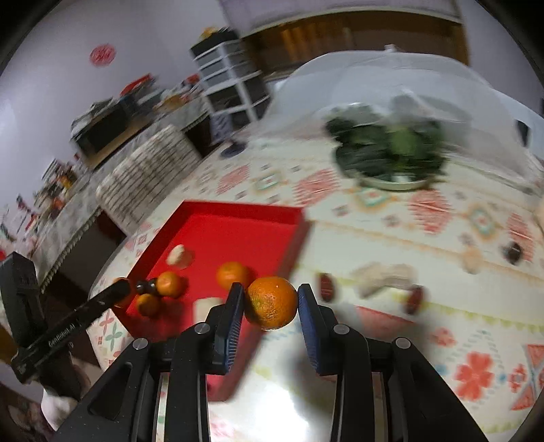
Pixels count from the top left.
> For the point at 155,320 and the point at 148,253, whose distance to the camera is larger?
The point at 148,253
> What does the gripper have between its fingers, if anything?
It is holding a round orange fruit.
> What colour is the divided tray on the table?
Red
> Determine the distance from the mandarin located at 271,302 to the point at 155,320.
22.8cm
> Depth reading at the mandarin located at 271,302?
10.7cm
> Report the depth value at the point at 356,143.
29.5cm
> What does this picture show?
A black gripper holds a round orange fruit over a table with a flowered cloth, near a red divided tray and some small loose items.
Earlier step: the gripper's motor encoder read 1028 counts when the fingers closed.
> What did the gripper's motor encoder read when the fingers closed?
It read 1028 counts.
